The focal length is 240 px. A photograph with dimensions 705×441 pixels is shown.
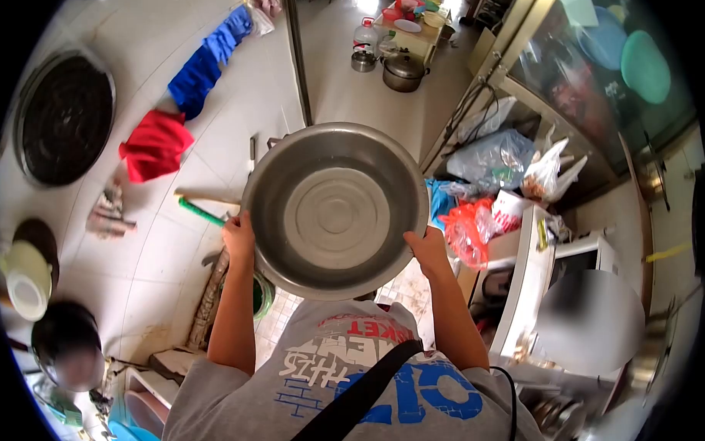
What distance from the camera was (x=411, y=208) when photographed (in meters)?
0.52

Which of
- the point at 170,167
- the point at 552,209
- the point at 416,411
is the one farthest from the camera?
the point at 552,209

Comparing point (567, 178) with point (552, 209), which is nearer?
point (567, 178)

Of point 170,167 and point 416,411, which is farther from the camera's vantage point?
point 170,167

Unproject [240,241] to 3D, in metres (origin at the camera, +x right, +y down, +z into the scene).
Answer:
(-0.221, 0.041, 0.430)

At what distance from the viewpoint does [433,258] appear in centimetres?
41.7

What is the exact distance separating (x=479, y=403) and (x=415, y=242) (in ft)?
1.03

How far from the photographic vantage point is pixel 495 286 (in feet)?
3.09

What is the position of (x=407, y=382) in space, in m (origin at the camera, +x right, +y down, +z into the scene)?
(0.061, 0.180, 0.213)

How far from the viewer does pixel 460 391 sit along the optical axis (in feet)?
0.66

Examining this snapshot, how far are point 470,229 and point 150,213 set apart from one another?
1.42 meters

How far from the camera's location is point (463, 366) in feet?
1.10

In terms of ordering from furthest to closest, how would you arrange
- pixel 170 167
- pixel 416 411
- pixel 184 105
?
pixel 170 167, pixel 184 105, pixel 416 411

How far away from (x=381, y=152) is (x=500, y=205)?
0.82m

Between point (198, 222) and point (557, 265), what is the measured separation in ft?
4.87

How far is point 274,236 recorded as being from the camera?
560 millimetres

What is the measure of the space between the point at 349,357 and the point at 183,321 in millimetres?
1062

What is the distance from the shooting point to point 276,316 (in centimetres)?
128.8

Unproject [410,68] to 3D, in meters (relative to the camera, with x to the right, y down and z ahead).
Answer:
(0.466, -1.223, 1.570)

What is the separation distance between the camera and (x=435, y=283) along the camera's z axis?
415mm

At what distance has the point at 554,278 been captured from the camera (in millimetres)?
657

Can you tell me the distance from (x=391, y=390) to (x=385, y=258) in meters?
0.36

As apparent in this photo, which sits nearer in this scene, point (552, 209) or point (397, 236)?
point (397, 236)
